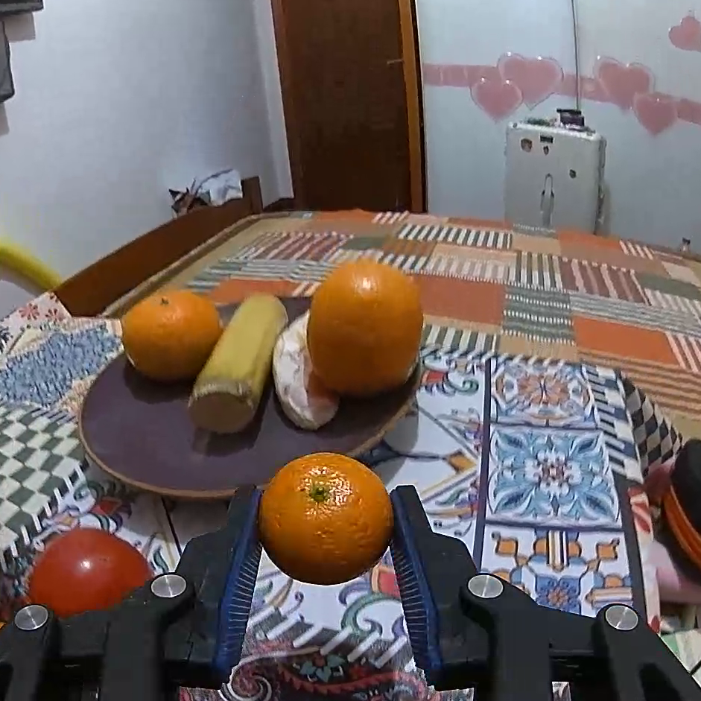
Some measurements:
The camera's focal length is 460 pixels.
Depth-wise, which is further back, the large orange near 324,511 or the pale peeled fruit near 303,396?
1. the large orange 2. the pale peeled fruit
2
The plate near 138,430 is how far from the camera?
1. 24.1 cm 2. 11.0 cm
1
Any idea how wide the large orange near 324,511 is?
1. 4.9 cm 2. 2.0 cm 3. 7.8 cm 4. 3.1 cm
4
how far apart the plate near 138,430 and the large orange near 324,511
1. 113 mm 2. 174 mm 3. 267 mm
2
